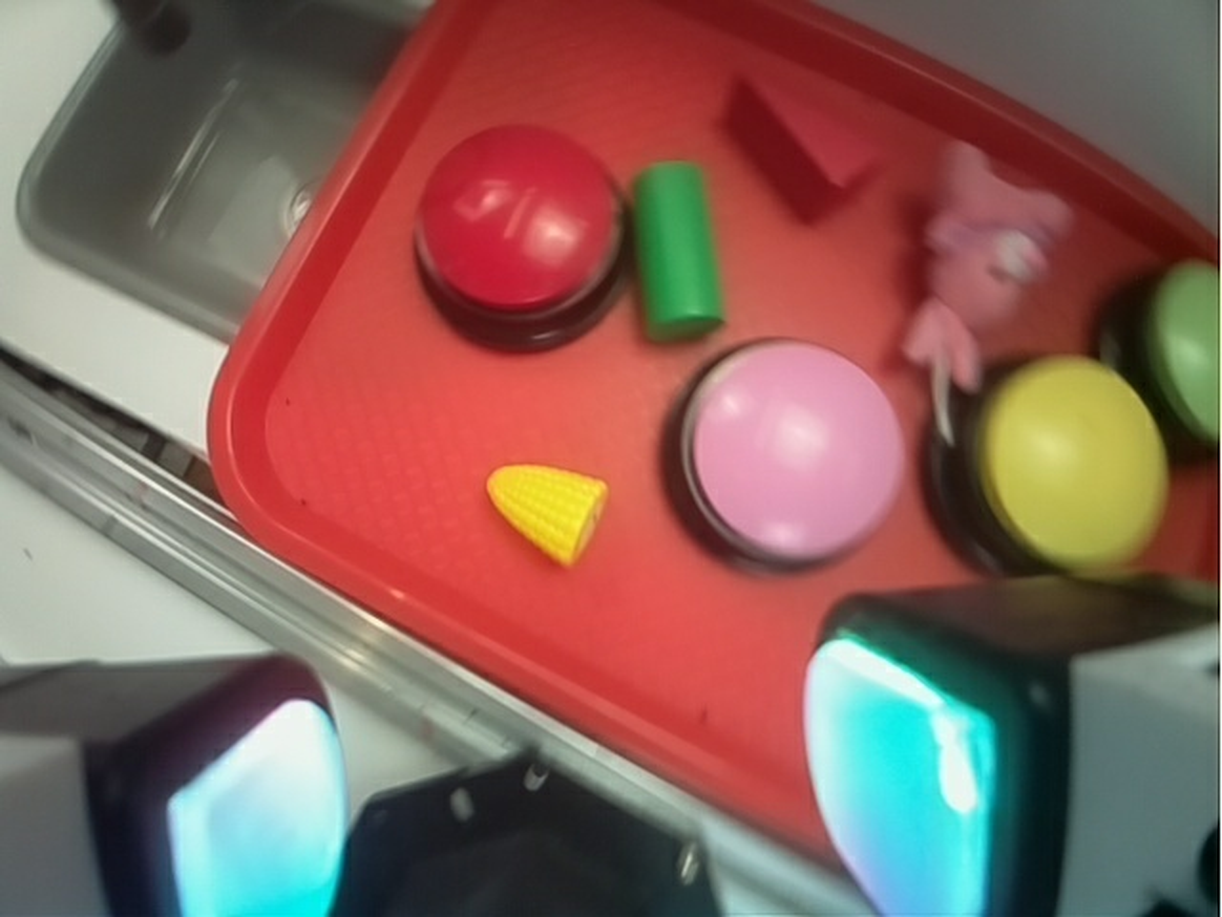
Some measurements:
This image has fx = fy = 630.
(1) Imagine looking back at the camera from the far side of the scene. Would the green-topped button near (1180, 342) be on your left or right compared to the soft pink plush toy?
Solution: left
(2) After turning this image 90 degrees to the left, is the soft pink plush toy in the top or bottom half?
Solution: top
(3) Would the test x > width / 2 evaluate to true for the red tray near (363, 425)?
Solution: no
